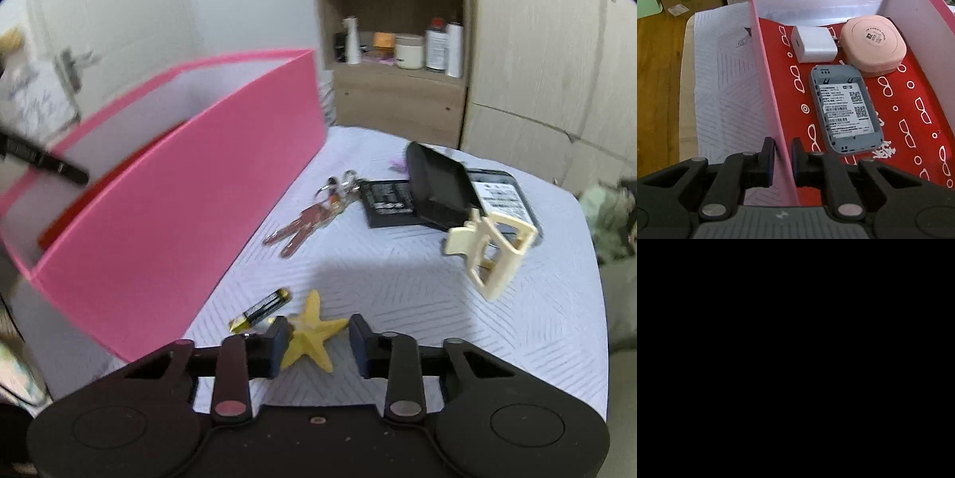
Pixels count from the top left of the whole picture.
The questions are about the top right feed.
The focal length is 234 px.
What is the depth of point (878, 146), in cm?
20.5
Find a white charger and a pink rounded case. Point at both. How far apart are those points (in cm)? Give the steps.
White charger: pixel (814, 43), depth ≈ 25.0 cm
Pink rounded case: pixel (873, 45), depth ≈ 25.1 cm
Offset in the image plane ≈ 7.1 cm
Depth offset = 25.1 − 25.0 = 0.1 cm
Straight-line distance = √(offset in the image plane² + depth offset²) = √(7.1² + 0.1²) = 7.1 cm
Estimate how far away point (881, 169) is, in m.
0.085
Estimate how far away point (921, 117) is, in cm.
23.0
